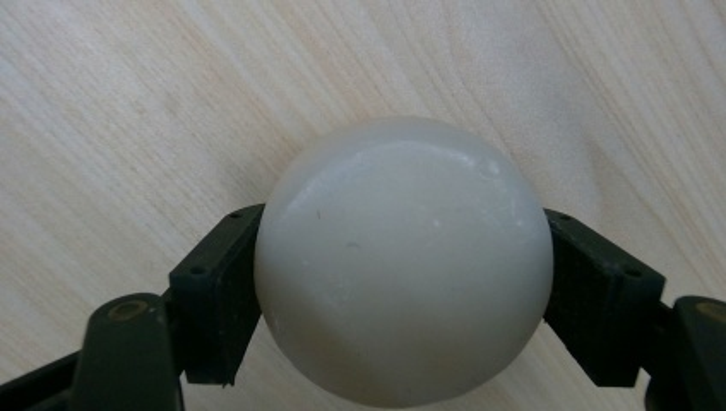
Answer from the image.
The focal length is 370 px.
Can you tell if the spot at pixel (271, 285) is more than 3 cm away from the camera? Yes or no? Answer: Yes
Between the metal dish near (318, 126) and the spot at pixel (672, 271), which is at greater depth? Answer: The camera can't see the metal dish from here.
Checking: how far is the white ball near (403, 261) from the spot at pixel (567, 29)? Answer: Straight-line distance, the white ball near (403, 261) to the spot at pixel (567, 29): 8.7 cm.
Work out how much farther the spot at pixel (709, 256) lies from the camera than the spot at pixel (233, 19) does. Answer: Taking the spot at pixel (233, 19) as the reference, the spot at pixel (709, 256) is farther away by 2.4 cm.
